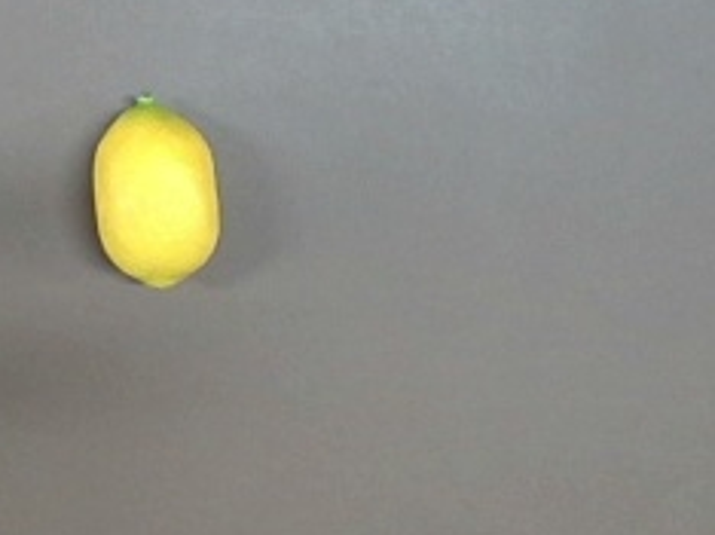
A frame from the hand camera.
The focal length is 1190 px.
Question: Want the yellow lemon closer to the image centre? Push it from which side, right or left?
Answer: Left.

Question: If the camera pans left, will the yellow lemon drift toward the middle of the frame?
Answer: Yes.

